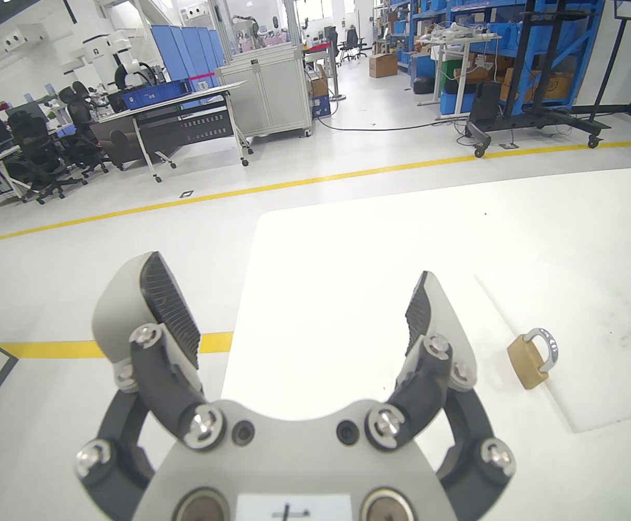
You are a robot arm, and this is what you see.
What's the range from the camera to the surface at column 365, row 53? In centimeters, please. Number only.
555.2

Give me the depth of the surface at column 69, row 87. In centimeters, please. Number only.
281.3

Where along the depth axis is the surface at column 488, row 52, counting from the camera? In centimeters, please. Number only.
217.9

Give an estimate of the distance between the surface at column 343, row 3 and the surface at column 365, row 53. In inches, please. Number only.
41.9

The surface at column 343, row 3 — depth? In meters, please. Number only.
4.911

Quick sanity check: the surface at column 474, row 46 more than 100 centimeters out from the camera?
Yes

